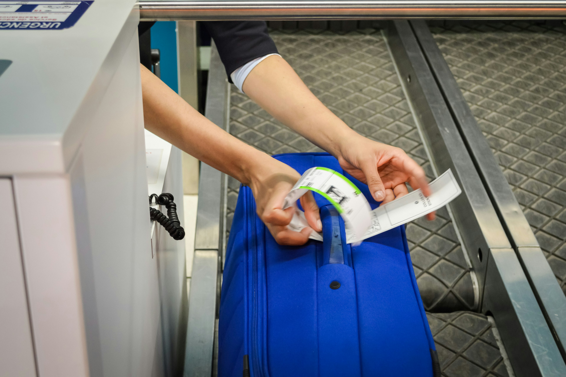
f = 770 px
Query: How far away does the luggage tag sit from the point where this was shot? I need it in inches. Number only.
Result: 42.2
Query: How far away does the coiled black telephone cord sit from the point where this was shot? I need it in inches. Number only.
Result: 44.7
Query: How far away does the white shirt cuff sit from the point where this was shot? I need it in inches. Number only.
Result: 54.1
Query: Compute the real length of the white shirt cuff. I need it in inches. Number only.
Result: 3.8
